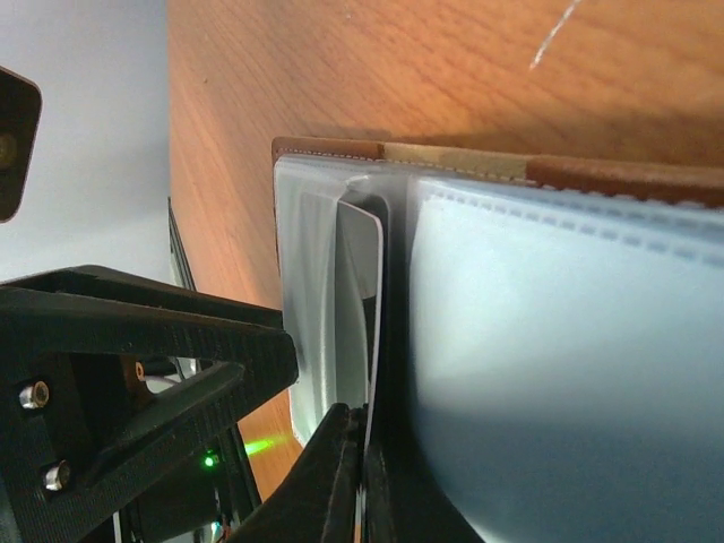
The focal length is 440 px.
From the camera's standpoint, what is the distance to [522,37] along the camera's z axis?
0.203 feet

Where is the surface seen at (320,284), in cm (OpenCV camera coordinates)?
(-1.1, 0.4, 11.9)

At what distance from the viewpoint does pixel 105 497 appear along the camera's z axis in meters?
0.11

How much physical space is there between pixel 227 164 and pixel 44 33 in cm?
28.1

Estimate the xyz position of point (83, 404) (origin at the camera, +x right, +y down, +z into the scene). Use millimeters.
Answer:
(-81, 39, 128)

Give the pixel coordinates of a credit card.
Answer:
(376,307)

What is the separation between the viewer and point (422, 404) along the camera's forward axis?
0.09 m

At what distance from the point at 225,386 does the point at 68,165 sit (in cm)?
42.9

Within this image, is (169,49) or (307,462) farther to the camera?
(169,49)

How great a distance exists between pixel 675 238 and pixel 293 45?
0.389 ft

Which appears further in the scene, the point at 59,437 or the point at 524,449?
the point at 59,437

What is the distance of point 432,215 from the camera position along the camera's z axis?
76 mm

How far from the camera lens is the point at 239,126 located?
7.55 inches

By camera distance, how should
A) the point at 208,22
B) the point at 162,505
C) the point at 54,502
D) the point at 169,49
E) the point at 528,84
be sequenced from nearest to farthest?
the point at 528,84 → the point at 54,502 → the point at 208,22 → the point at 162,505 → the point at 169,49

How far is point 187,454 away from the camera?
0.383 feet

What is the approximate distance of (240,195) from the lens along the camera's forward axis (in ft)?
0.67

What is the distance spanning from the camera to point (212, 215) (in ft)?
0.88
